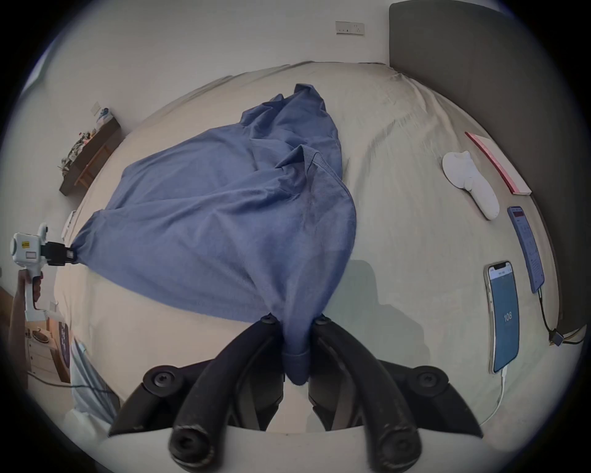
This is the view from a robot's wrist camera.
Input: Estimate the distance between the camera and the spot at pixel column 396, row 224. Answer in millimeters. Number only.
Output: 182
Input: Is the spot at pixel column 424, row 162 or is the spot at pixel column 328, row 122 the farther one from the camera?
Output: spot at pixel column 328, row 122
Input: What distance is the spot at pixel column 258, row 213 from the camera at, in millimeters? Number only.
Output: 199
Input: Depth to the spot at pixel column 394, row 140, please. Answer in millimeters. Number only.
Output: 253
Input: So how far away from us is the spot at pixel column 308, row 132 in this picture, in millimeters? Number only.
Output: 267
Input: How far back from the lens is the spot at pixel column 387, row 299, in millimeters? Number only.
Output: 148
